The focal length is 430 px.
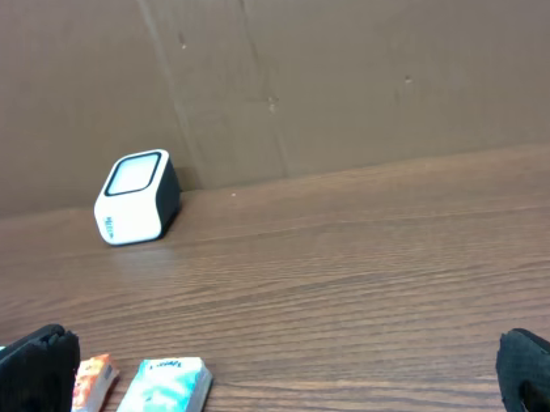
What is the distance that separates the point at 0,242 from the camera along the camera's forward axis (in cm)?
71.5

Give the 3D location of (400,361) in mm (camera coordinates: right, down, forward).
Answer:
(90, 112, 305)

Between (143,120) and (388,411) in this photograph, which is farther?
(143,120)

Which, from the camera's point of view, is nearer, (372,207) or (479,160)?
(372,207)

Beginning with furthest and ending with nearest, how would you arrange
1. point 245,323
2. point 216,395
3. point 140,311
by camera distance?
point 140,311 → point 245,323 → point 216,395

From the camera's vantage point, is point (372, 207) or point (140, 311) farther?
point (372, 207)

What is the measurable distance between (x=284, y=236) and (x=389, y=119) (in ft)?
0.742

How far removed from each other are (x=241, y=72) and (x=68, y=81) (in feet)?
0.931

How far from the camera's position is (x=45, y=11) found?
24.32 inches

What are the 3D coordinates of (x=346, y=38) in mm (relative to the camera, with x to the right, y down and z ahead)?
(93, -217, 538)

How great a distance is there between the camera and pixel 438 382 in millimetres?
282

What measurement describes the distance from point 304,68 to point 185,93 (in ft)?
0.601

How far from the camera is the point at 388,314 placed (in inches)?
13.68

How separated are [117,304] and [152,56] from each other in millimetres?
353

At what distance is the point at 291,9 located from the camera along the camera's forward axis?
1.758 feet

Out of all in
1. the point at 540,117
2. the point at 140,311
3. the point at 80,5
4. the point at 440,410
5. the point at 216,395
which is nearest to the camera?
the point at 440,410

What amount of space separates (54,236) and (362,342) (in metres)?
0.543

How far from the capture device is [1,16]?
2.096 ft

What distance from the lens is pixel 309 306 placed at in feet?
1.256

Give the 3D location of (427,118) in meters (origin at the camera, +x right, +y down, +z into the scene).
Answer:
(0.208, -0.119, 0.563)

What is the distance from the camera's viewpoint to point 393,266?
0.399 metres

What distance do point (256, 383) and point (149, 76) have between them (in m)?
0.479

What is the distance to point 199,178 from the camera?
699mm
